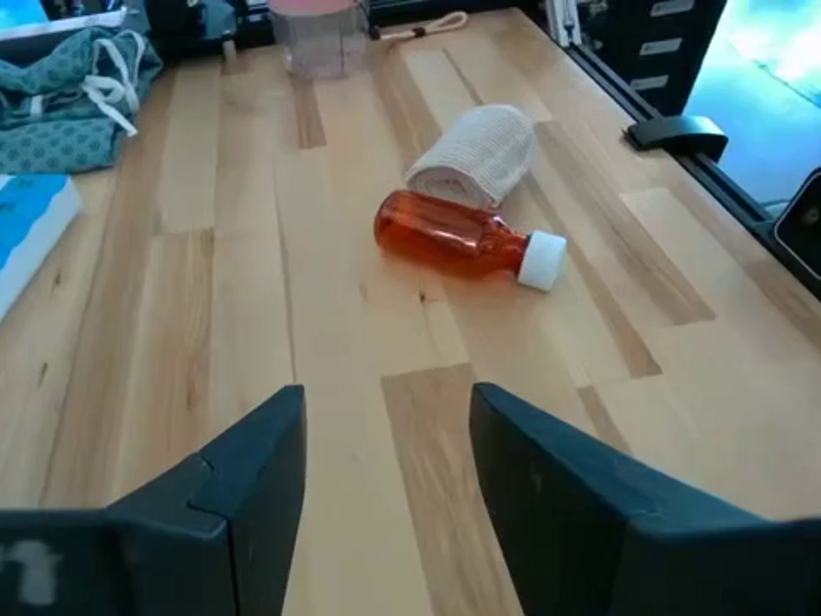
tcp to the bottle at 464,236 along the approach axis, how far
(1) 21.3 centimetres
(2) 15.0 centimetres
(3) 10.6 centimetres
(1) 21.3 centimetres

Test item: indicate whether the bottle at 464,236 is located left or right of the gripper.
(1) left
(2) right
(2) right

